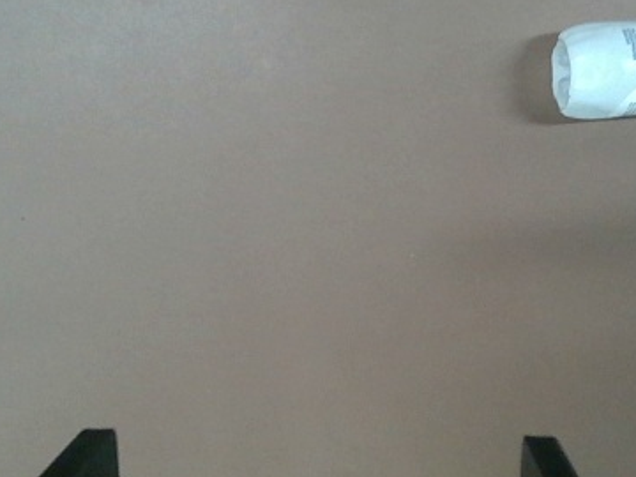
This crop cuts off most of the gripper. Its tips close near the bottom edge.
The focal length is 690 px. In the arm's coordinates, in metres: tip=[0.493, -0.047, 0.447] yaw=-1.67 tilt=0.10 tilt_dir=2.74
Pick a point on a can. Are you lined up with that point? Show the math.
Can: pixel (635, 68)
Spot straight below the gripper: (367, 191)
Gap right in the image: about 0.204 m
Gap up in the image: about 0.101 m
Image right, in the arm's axes = (cos(yaw), sin(yaw)) = (cos(-1.67), sin(-1.67)) = (-0.099, -0.995)
Image up, in the arm's axes = (-sin(yaw), cos(yaw)) = (0.995, -0.099)
Move = gap right * image right + gap up * image up = 0.204 * (-0.099, -0.995) + 0.101 * (0.995, -0.099) = (0.080, -0.213) m
Target = tip + move = (0.493, -0.047) + (0.080, -0.213) = (0.573, -0.260) m
Length of the move = sqrt(0.080^2 + (-0.213)^2) = 0.228 m
Lined up (within 0.02 m)? 0.228 >= 0.02, so no
